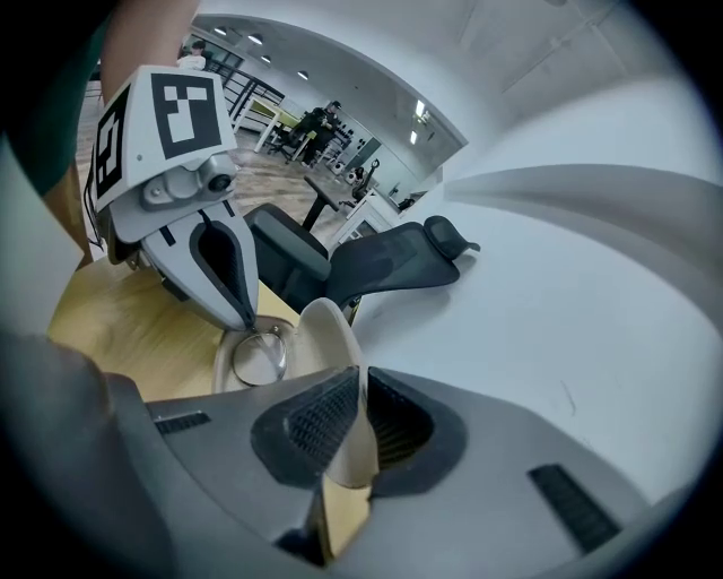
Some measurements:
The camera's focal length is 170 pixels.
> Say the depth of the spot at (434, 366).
47.5 cm
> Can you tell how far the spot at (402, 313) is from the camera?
83.9 cm
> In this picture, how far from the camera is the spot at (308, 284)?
72.7 cm
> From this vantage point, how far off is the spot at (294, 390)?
7.0 cm
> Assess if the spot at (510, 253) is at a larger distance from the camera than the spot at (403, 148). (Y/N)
N
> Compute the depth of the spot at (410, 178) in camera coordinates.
508.3 cm
